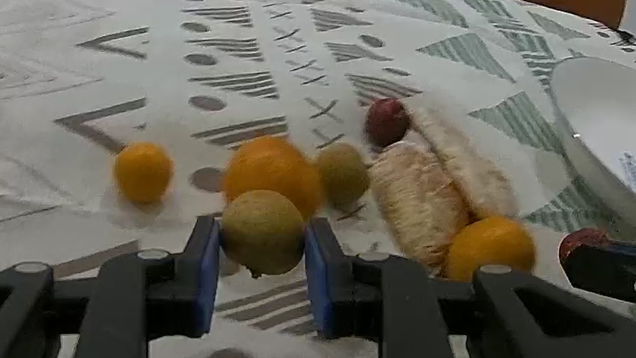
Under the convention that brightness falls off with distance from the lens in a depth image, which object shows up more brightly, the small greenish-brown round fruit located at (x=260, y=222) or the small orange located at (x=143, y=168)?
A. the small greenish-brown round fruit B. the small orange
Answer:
A.
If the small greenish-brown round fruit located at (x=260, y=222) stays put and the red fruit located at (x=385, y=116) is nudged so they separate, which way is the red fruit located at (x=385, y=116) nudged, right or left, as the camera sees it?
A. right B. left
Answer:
A.
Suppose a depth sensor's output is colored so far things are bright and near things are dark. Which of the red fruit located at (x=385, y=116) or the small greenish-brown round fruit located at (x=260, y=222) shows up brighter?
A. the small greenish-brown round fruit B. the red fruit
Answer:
B.
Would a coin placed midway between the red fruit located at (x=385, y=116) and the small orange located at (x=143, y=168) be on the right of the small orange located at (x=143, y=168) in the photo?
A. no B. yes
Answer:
B.
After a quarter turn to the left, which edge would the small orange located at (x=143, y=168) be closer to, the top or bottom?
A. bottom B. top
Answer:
A.
